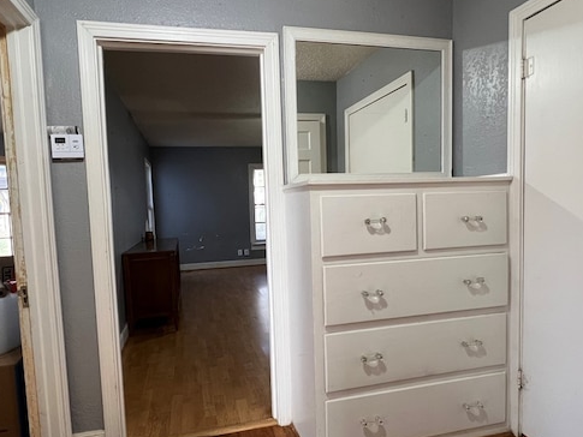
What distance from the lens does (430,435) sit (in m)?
1.54

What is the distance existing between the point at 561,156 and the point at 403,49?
0.88m

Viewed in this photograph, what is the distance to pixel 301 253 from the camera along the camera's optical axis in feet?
4.91

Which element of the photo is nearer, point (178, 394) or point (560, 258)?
point (560, 258)

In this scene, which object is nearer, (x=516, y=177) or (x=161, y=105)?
(x=516, y=177)

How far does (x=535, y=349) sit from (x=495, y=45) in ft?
4.46

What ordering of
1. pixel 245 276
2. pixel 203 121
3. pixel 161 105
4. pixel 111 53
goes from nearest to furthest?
pixel 111 53, pixel 161 105, pixel 203 121, pixel 245 276

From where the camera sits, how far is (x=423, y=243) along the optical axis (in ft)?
4.88

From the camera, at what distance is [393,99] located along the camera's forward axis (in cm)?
190

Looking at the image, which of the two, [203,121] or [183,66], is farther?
[203,121]

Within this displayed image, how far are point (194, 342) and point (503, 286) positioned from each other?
2.34 meters

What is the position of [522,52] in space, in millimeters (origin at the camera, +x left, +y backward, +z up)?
(-954, -1551, 688)

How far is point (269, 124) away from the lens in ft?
5.47

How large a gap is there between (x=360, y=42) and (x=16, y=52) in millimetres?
1455

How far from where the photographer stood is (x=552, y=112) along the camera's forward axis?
4.77ft

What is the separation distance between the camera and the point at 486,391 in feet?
5.29

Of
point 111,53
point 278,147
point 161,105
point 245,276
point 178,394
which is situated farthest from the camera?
point 245,276

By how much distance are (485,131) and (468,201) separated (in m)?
0.43

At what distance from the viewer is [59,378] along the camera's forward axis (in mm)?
1405

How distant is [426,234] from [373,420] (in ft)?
2.63

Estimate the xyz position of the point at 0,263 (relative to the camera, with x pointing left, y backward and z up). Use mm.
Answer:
(1847, -2147, -288)

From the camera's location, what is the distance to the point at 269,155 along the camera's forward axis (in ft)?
5.54

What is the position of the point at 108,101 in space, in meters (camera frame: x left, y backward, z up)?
(1.58, -3.03, 1.01)
